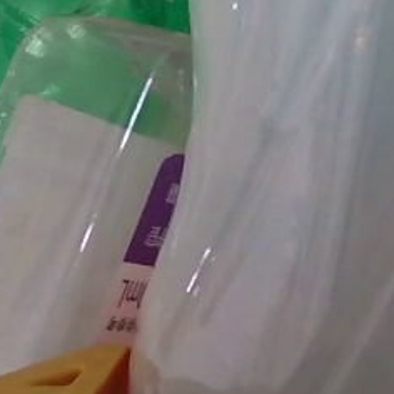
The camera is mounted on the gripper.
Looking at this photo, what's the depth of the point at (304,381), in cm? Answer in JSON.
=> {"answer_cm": 6.5}
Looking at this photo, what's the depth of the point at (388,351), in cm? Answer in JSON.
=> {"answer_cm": 6.3}
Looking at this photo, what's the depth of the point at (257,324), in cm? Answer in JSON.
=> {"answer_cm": 6.6}
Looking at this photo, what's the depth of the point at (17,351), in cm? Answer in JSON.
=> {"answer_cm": 11.7}
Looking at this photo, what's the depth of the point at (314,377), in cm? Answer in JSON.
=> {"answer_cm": 6.5}
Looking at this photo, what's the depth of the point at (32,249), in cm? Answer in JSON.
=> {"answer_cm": 11.6}
